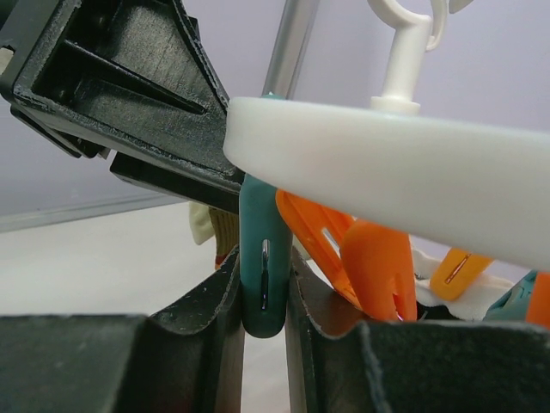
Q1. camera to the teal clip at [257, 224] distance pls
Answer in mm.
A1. 98mm.

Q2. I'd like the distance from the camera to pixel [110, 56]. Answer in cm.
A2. 12.4cm.

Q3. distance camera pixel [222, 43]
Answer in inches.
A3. 25.8in.

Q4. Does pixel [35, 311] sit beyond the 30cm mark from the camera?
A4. Yep.

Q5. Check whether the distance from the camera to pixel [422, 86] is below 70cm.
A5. Yep.

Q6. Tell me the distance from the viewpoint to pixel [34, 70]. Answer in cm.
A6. 10.7cm.

